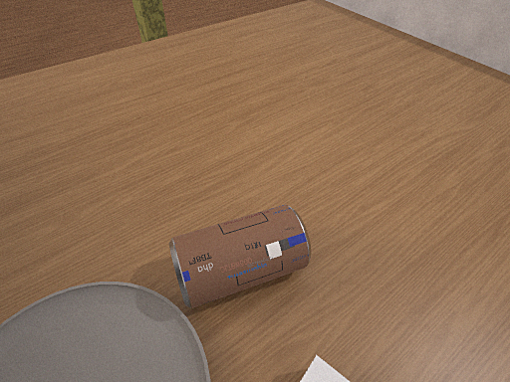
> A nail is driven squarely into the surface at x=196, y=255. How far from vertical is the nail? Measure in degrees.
12
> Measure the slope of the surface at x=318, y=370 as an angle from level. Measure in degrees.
0
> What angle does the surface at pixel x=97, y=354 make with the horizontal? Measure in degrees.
0
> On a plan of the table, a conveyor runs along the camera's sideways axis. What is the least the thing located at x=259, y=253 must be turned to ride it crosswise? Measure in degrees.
67
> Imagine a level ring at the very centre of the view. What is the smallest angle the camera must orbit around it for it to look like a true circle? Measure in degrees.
42
